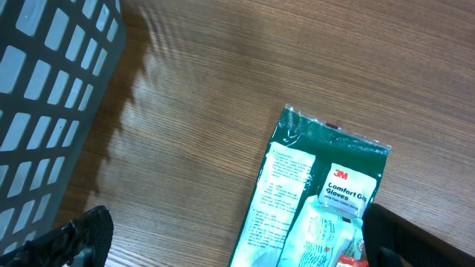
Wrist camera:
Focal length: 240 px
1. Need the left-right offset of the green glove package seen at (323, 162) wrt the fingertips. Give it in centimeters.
right: 9.7 cm
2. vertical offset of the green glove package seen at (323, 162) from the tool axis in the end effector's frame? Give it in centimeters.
down: 7.7 cm
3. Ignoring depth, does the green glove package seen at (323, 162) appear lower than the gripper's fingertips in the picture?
no
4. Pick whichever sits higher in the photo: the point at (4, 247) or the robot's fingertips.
the robot's fingertips
